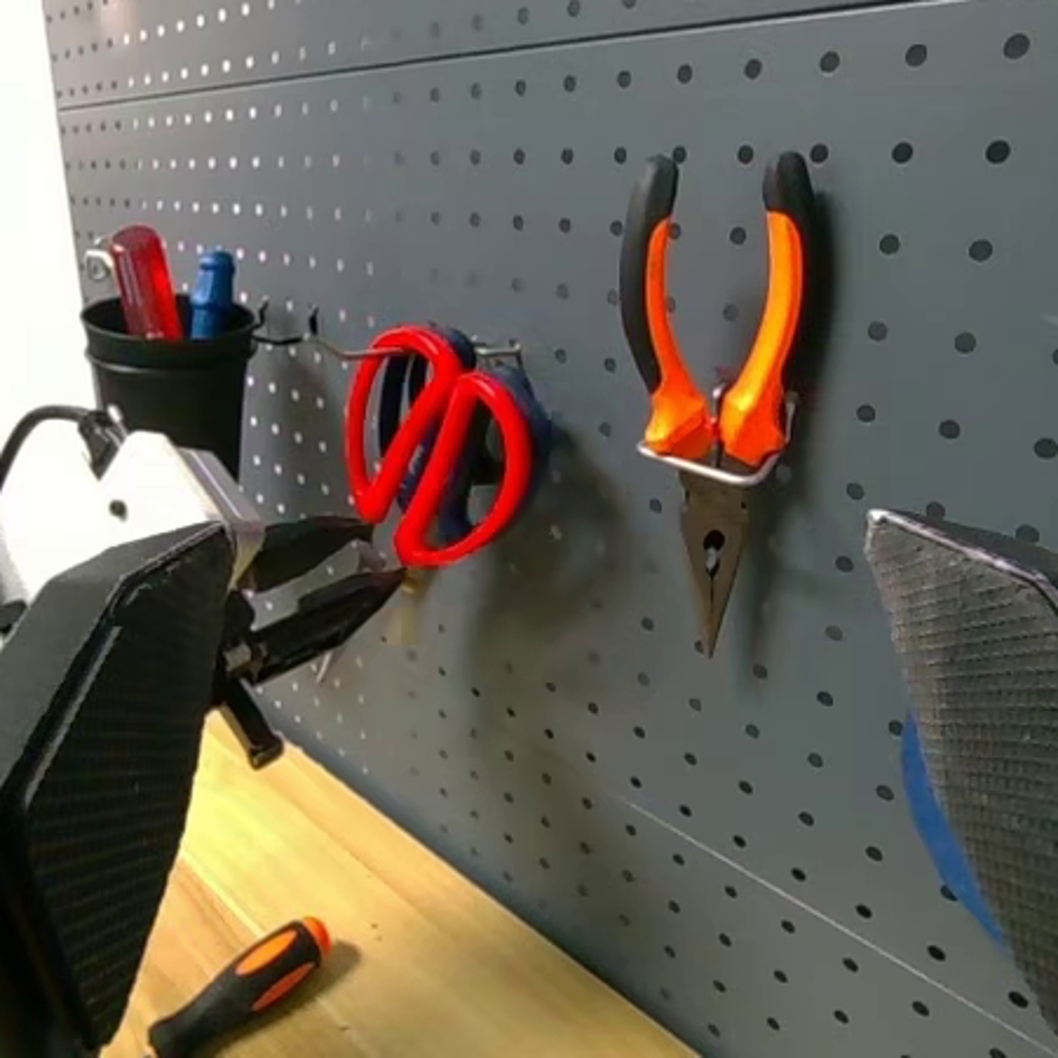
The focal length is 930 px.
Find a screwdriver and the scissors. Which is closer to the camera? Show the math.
Screwdriver: at (285, 958), depth ≈ 41.2 cm
Scissors: at (463, 425), depth ≈ 33.8 cm
Depths: 33.8 < 41.2
Answer: scissors
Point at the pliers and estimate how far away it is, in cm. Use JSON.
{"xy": [723, 437], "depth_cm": 28.6}
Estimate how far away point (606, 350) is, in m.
0.343
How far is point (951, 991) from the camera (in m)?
0.304
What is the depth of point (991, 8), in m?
0.228
